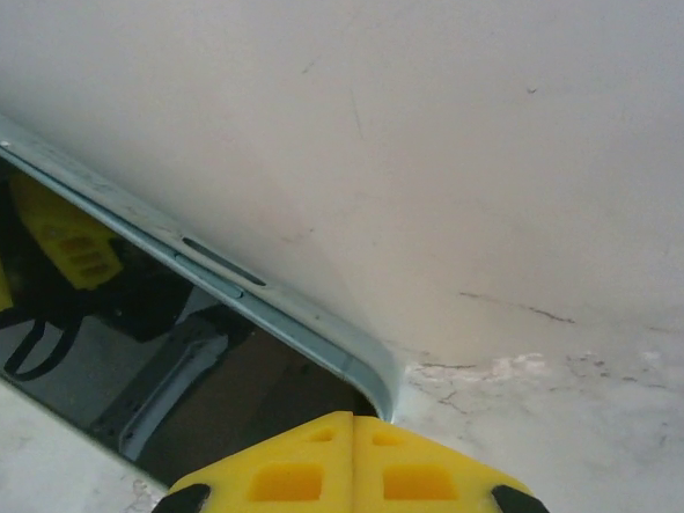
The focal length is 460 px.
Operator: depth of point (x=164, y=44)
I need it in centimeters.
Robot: 10.2 centimeters.
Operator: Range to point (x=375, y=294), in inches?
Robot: The depth is 4.2 inches.
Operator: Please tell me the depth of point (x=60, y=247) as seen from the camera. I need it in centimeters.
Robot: The depth is 11.1 centimeters.
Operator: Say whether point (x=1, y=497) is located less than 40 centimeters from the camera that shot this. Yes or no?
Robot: Yes.
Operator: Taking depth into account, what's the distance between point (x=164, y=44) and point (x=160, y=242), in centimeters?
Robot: About 4.4 centimeters, straight-line.
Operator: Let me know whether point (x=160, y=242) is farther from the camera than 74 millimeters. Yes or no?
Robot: Yes.
